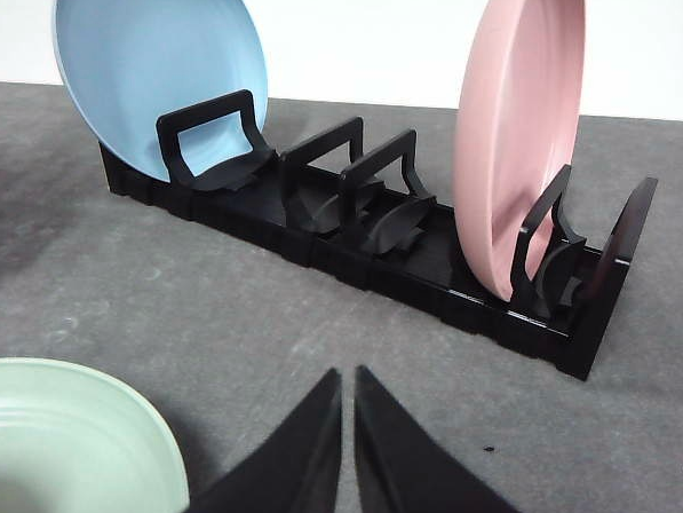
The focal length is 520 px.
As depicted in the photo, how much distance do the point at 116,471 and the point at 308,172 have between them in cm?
30.2

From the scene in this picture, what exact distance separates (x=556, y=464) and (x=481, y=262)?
101 mm

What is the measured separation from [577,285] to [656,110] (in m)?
0.438

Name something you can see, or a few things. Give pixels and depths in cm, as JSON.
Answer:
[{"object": "pink plate", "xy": [519, 136], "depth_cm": 35.1}, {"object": "blue plate", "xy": [159, 75], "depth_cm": 43.8}, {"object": "black plate rack", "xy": [429, 255], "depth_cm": 38.0}, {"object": "green plate", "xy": [73, 428], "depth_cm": 23.9}]

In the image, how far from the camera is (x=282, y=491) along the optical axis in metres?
0.073

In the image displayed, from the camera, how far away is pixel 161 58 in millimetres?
439

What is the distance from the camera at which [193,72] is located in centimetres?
46.1

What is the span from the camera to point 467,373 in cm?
28.8

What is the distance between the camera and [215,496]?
72 millimetres

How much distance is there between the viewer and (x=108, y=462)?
0.227 metres

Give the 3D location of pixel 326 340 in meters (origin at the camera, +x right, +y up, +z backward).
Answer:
(-0.009, -0.050, -0.307)

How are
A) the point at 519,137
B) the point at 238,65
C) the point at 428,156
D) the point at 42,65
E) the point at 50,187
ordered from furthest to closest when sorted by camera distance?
1. the point at 42,65
2. the point at 428,156
3. the point at 238,65
4. the point at 50,187
5. the point at 519,137

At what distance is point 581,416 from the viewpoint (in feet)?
0.870

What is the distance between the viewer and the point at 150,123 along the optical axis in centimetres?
42.9

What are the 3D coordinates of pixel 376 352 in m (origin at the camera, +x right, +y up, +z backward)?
(0.021, -0.056, -0.300)

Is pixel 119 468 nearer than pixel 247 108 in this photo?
Yes

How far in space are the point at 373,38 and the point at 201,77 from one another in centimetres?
27.3

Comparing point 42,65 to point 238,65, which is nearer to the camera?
point 238,65
